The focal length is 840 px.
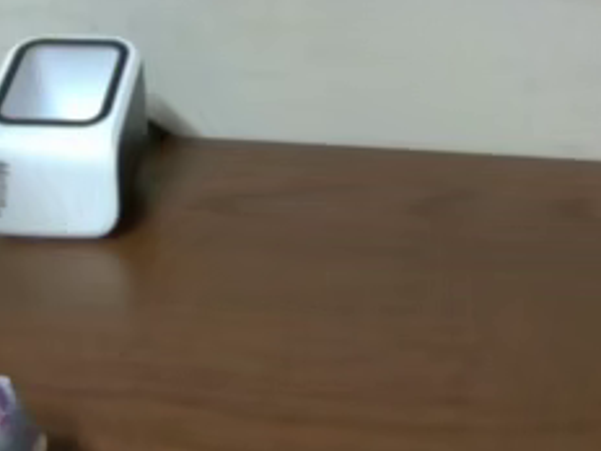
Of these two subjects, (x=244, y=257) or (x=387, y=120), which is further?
(x=387, y=120)

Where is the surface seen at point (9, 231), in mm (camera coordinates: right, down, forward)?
(-171, 4, 497)

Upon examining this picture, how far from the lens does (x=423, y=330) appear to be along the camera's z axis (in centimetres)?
41.7

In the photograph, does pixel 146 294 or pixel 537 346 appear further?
pixel 146 294

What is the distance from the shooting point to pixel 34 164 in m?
0.47

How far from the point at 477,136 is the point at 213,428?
33.9cm

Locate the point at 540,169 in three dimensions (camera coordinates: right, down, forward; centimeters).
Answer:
(16.6, -3.8, 58.2)

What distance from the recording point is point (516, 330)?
1.368ft

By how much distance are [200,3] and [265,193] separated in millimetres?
145

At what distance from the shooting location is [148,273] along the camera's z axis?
0.47m

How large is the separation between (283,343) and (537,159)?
281mm

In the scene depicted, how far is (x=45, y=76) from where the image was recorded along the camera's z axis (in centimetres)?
52.6

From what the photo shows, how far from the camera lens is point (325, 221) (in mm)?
518

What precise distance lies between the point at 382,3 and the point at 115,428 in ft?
1.15

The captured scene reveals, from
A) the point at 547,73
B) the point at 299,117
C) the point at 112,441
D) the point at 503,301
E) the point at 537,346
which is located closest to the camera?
the point at 112,441

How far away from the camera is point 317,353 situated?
0.40m

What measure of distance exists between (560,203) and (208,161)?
24.1 centimetres

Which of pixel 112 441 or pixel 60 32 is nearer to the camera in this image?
pixel 112 441

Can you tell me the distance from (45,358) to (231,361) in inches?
3.47

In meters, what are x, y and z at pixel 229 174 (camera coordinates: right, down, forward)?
(-0.048, -0.034, 0.579)

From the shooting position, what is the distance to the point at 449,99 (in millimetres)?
599

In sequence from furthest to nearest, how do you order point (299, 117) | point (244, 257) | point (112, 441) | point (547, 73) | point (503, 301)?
point (299, 117) > point (547, 73) > point (244, 257) > point (503, 301) > point (112, 441)

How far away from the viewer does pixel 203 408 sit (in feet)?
1.20
